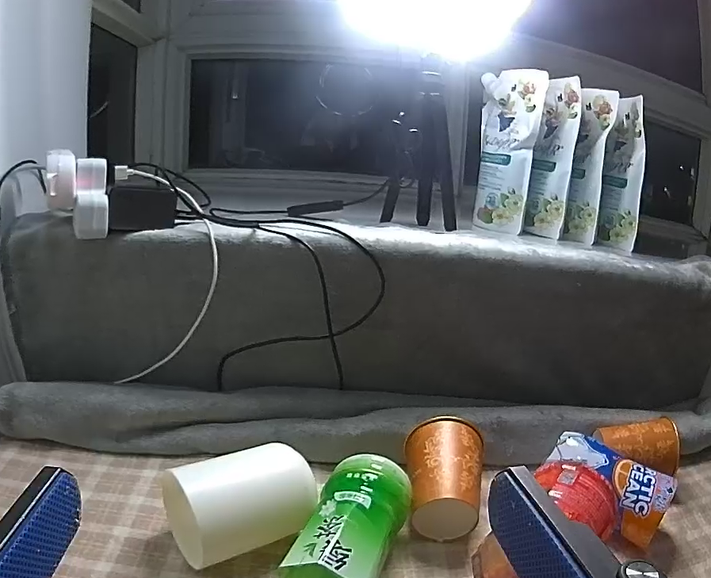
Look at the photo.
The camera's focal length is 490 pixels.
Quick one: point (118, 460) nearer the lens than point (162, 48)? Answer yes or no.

Yes.

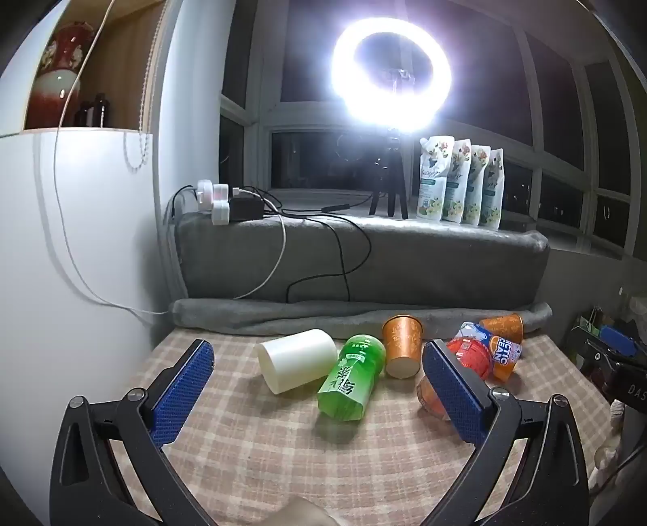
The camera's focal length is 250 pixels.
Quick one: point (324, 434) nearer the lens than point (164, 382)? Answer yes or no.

No.

